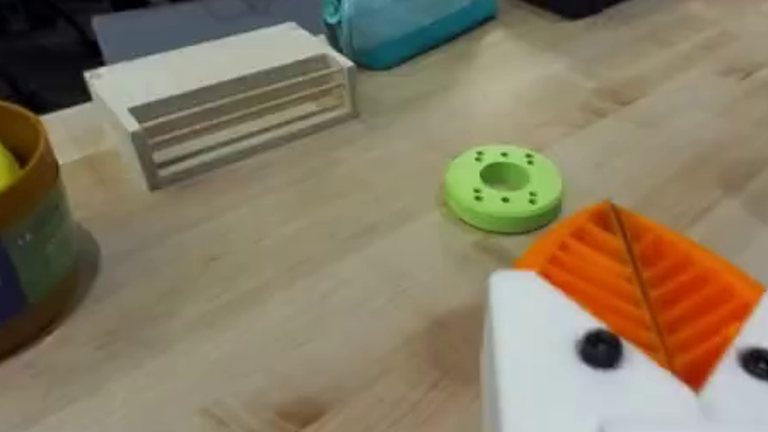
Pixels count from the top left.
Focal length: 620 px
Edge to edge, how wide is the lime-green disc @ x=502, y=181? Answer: 8.4 centimetres.
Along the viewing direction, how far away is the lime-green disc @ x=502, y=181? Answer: 47.9 centimetres.
